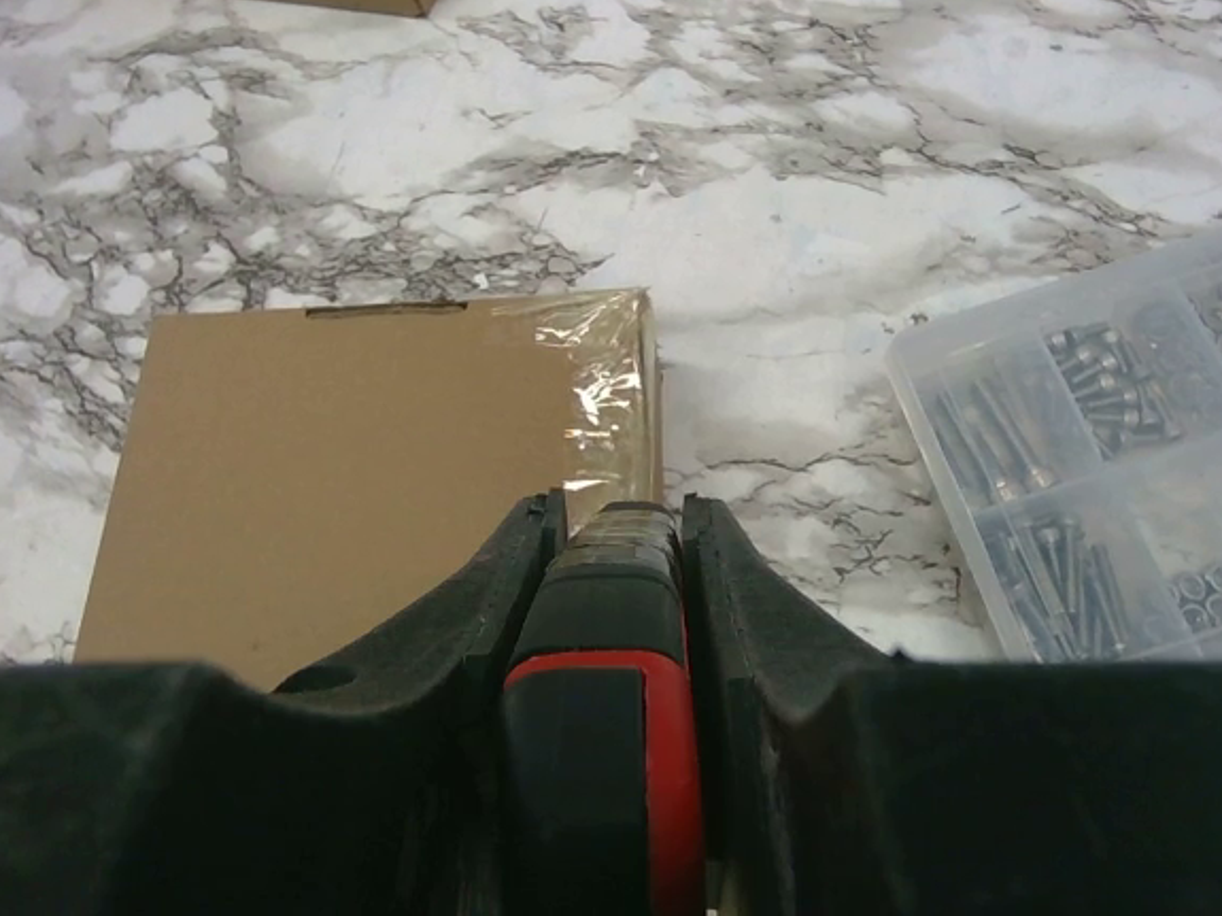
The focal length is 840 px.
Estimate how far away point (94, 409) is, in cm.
36.5
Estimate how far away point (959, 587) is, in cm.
29.7
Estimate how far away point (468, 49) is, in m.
0.412
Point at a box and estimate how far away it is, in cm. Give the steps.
Position in the image: (321, 460)
Opposite edges: (109, 507), (659, 477)
Apparent span = sqrt((659 - 109)**2 + (507 - 477)**2) = 551 px
Real span ~ 18.7 cm
Distance = focal length * real span / apparent span = 840 * 18.7 / 551 = 28.5 cm
